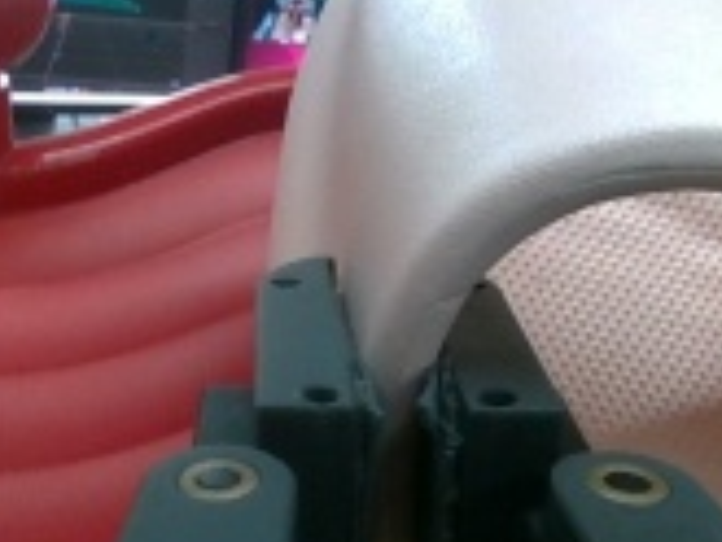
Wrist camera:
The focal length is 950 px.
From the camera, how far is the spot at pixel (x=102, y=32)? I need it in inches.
59.2 inches
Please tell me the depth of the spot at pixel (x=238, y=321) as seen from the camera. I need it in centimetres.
18.9 centimetres
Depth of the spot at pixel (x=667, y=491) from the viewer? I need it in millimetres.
75 millimetres
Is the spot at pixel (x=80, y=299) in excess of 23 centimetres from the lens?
No
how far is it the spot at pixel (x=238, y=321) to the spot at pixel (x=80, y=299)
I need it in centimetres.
3.1 centimetres
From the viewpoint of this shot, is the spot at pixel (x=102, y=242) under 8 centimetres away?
No
